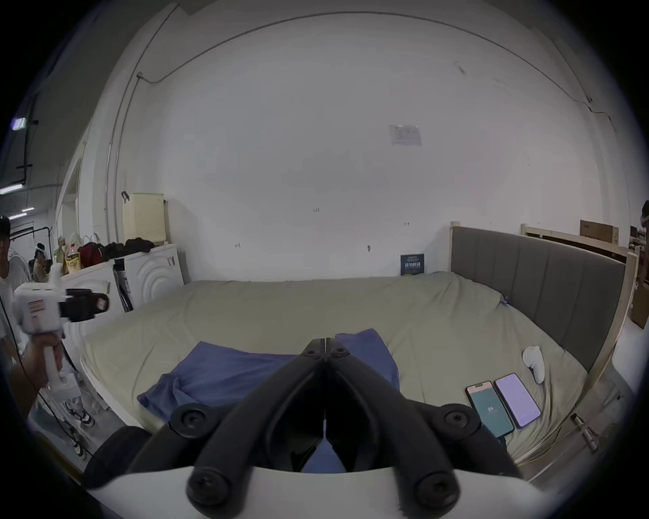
(1) Estimate depth: pixel (361, 98). [centimetres] Just the number.
Solution: 106.8
(2) How far from pixel (255, 237) is pixel (461, 343)? [centimetres] Just the number.
Solution: 138.1
(3) Give the depth of pixel (461, 343) relative to the camera. [centimetres] Just the number.
Solution: 45.7
(4) pixel (236, 173) further than 240cm from cam
Answer yes or no.
Solution: No
(5) Between pixel (255, 237) and pixel (406, 194), which is nearer the lens?
Solution: pixel (406, 194)
